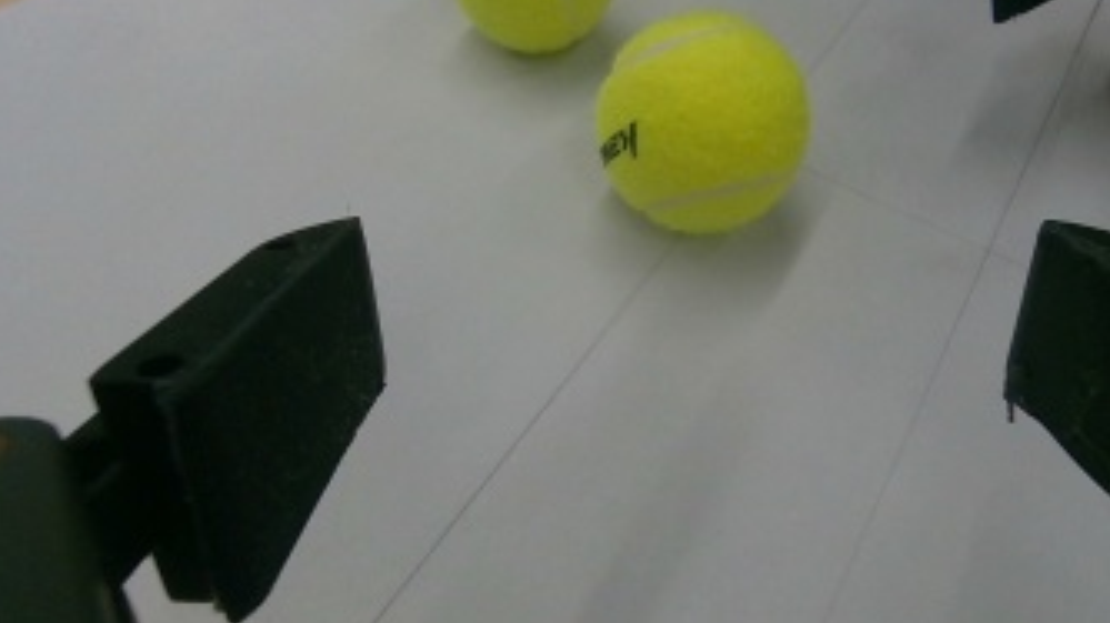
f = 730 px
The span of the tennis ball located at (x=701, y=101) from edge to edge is six centimetres.
